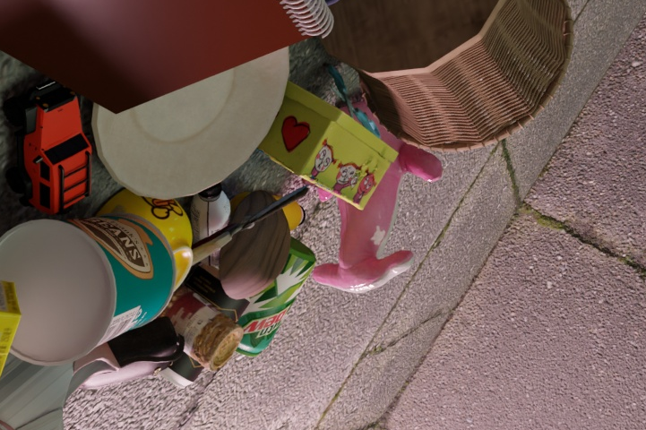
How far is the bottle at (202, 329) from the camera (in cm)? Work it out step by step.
Opposite edges: (166, 308), (233, 353)
True span ≈ 8.4 cm
Span in the image = √((233 - 166)² + (353 - 308)²) = 81 px
Focal length ≈ 820 px
Depth = focal length · true span / span in the image = 820 · 8.4 / 81 = 85.0 cm
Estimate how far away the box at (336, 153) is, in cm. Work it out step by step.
Opposite edges: (275, 117), (381, 179)
True span ≈ 12.4 cm
Span in the image = √((381 - 275)² + (179 - 117)²) = 123 px
Depth = focal length · true span / span in the image = 820 · 12.4 / 123 = 82.7 cm
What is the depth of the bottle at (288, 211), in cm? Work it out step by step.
Opposite edges: (236, 194), (304, 220)
True span ≈ 8.4 cm
Span in the image = √((304 - 236)² + (220 - 194)²) = 73 px
Depth = focal length · true span / span in the image = 820 · 8.4 / 73 = 94.4 cm
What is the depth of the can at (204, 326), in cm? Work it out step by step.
Opposite edges: (195, 267), (195, 380)
True span ≈ 12.6 cm
Span in the image = 380 - 267 = 113 px
Depth = focal length · true span / span in the image = 820 · 12.6 / 113 = 91.4 cm
